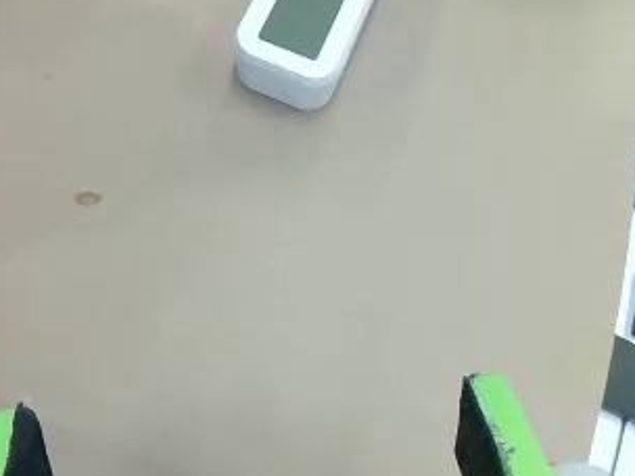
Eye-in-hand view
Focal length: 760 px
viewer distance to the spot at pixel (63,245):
461 millimetres
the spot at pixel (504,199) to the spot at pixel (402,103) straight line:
95 millimetres
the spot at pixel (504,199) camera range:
499 millimetres
